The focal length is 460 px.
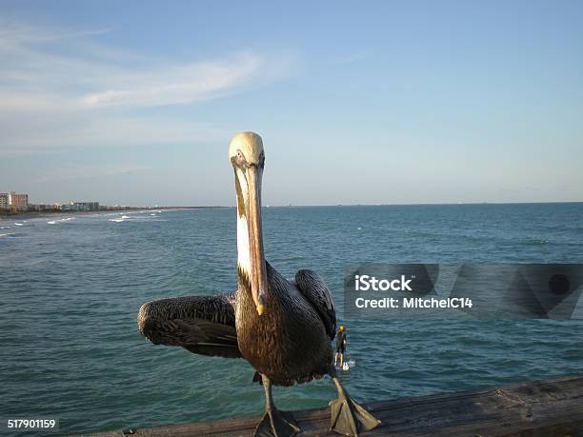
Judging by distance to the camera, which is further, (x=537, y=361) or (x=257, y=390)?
(x=537, y=361)

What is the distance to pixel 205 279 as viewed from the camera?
22016 millimetres

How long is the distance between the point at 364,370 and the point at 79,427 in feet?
22.0

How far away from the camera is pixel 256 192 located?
2832 mm

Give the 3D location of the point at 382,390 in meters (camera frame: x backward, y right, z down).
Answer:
(-10.69, 2.12, 4.02)

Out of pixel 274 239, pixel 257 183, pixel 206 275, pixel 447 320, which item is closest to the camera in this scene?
pixel 257 183

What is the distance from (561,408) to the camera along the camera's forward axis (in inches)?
129

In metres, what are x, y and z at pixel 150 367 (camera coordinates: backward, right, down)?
(-11.33, -3.47, 3.70)

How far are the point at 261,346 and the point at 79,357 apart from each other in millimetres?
10646

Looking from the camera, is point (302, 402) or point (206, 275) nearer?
point (302, 402)

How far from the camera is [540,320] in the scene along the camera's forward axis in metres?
18.0

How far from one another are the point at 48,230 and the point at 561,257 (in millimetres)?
64625

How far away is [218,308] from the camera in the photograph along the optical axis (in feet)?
12.2

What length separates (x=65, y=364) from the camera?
11.5 meters

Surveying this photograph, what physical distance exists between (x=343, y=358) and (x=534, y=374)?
5.23 meters

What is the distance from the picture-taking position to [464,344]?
14.7 meters

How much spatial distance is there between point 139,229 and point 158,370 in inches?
2543

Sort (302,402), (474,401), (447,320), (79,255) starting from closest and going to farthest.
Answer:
(474,401)
(302,402)
(447,320)
(79,255)

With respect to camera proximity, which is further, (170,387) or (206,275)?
(206,275)

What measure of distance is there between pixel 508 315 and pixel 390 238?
4490 centimetres

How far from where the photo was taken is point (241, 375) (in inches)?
430

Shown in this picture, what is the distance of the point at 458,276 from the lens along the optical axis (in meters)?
28.7

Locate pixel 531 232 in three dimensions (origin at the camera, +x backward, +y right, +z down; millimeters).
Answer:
(-70938, 37095, 2212)
